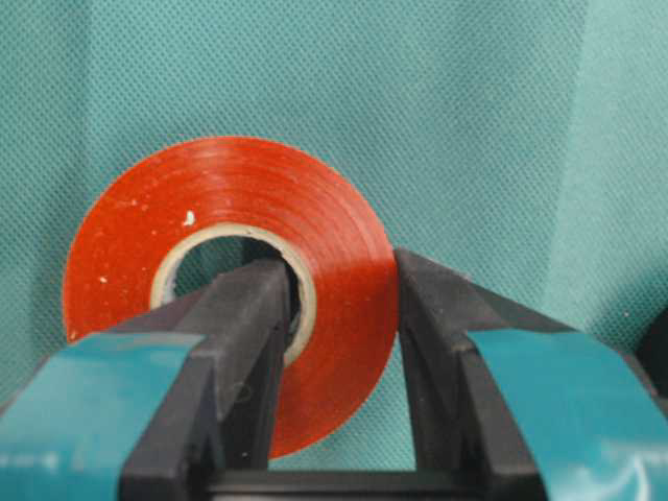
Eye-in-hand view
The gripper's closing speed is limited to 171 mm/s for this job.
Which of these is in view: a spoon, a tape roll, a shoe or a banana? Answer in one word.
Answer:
Tape
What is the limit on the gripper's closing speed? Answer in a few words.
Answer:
171 mm/s
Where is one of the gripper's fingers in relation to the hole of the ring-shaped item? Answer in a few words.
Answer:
Its tip is over the hole.
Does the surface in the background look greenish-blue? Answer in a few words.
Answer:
Yes, it does.
Straight-line distance, pixel 436,479 to the red tape roll at 220,209? Measure in centimeters. Digits only.
Answer:
7.6
